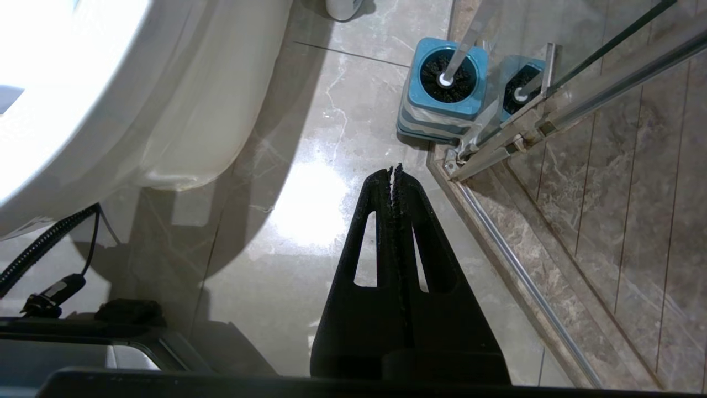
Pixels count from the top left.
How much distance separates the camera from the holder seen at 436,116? about 19.1 in
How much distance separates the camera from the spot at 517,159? about 22.4 in
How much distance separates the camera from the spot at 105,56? about 8.9 in
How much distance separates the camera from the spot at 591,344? about 20.4 in
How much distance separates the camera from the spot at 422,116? about 19.4 in
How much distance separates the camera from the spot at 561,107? about 11.0 in
